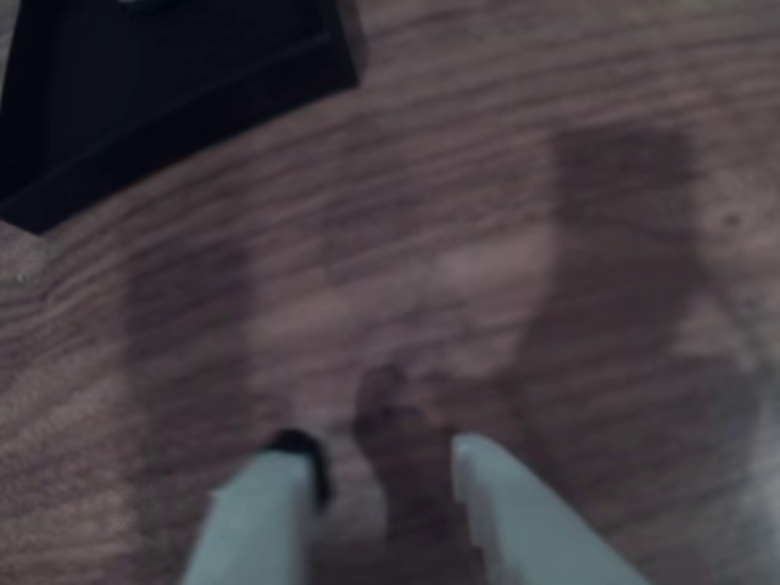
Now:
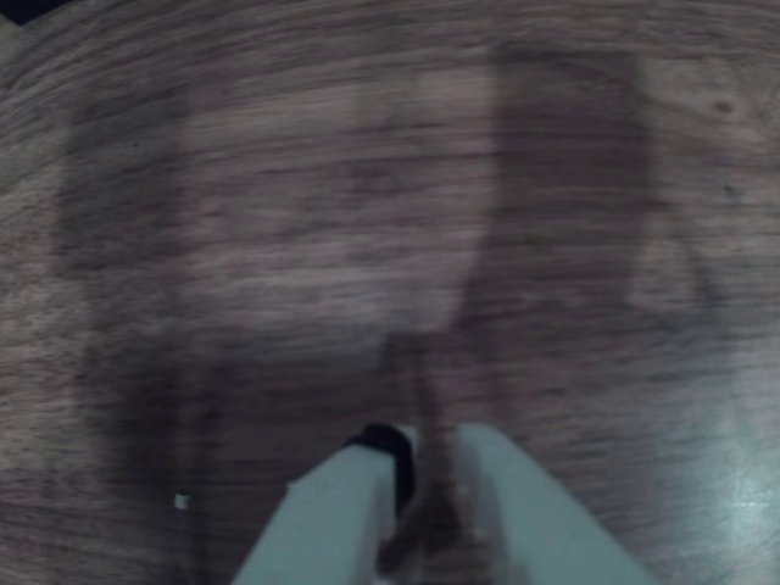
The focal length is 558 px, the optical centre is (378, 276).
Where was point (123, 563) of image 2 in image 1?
out of view
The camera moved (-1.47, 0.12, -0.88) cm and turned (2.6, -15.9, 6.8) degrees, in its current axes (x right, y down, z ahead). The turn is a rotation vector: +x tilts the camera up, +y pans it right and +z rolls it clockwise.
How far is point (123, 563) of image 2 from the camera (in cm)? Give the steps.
Match in image 1: out of view, so can't triangulate
Depth: about 15.5 cm
